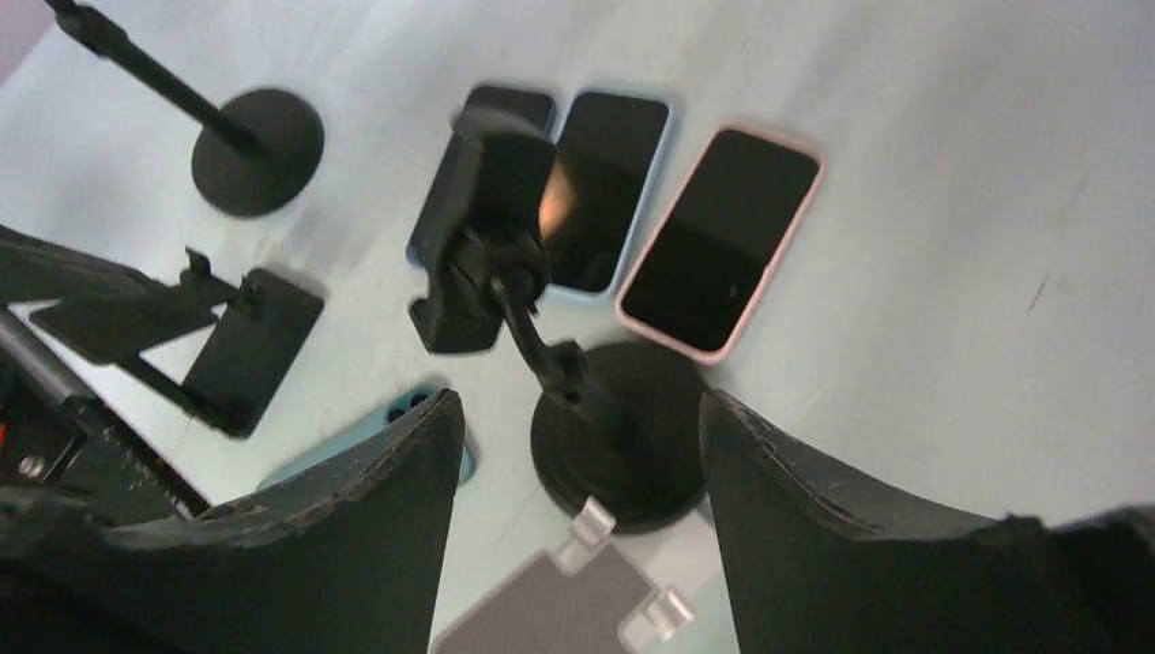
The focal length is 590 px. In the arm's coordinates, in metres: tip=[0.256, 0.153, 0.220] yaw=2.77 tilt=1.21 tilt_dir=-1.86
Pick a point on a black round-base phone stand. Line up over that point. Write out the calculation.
Black round-base phone stand: pixel (639, 473)
Where the gripper would land: (656, 463)
Error right in the image ≈ -0.009 m
Error up in the image ≈ -0.005 m
Image right, in the arm's axes = (cos(yaw), sin(yaw)) = (cos(2.77), sin(2.77)) = (-0.932, 0.363)
Image up, in the arm's axes = (-sin(yaw), cos(yaw)) = (-0.363, -0.932)
Move = error right * image right + error up * image up = -0.009 * (-0.932, 0.363) + (-0.005) * (-0.363, -0.932) = (0.010, 0.001) m
Goal = tip + move = (0.256, 0.153) + (0.010, 0.001) = (0.266, 0.154) m
Distance to move = sqrt(0.010^2 + 0.001^2) = 0.010 m
Lined up before moving (within 0.02 m)? 0.010 < 0.02, so yes
